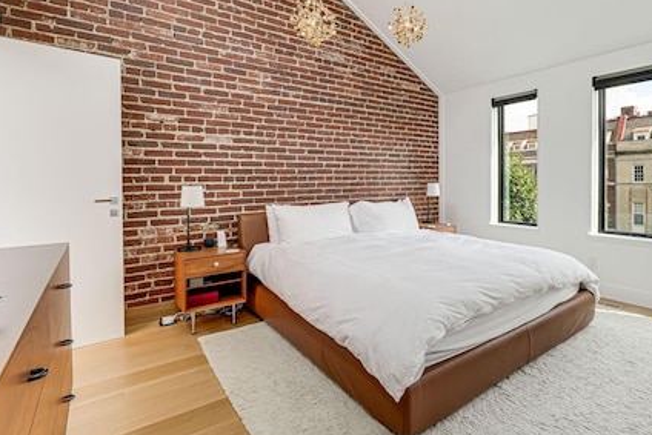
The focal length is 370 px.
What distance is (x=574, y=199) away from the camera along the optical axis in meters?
3.57

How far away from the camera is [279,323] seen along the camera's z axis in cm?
292

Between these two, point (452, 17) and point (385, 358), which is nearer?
point (385, 358)

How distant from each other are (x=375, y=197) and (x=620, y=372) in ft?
10.2

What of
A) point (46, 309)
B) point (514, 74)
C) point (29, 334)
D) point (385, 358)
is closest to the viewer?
point (29, 334)

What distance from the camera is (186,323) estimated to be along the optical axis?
11.0 feet

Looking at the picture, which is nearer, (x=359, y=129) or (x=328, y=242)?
(x=328, y=242)

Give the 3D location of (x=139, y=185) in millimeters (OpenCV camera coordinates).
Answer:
(-1506, -293, 3312)

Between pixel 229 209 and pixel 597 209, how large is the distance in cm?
375

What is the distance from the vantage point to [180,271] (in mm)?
3166

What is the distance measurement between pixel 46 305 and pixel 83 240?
1842 mm

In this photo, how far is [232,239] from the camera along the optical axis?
378 cm

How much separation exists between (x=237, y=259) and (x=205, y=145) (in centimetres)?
112

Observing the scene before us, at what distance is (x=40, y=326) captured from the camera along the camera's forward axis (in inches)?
46.8

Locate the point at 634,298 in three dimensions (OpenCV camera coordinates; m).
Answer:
(2.95, 0.78, 3.18)

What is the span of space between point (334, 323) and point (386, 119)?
3.31 m

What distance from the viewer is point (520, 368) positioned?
2219mm

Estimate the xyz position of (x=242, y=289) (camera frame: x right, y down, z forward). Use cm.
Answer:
(-68, 60, 339)

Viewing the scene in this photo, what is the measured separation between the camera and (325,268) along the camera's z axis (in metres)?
2.56

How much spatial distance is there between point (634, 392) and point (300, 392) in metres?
1.87

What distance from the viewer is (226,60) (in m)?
3.60

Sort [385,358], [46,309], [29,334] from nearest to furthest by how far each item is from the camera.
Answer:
[29,334], [46,309], [385,358]

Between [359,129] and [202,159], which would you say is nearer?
[202,159]
